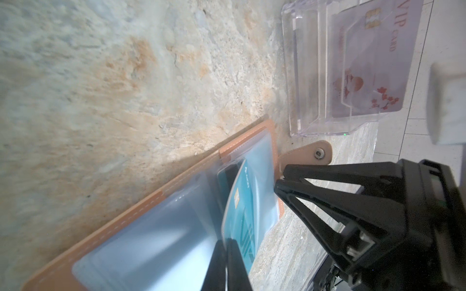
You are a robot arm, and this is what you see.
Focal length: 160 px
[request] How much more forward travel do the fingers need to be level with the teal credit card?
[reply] Ignoring sideways offset, the teal credit card is ahead of the fingertips along the tool axis by 0.017 m.
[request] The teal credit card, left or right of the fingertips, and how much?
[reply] The horizontal offset in the image from the tool tip to the teal credit card is 0.008 m right.
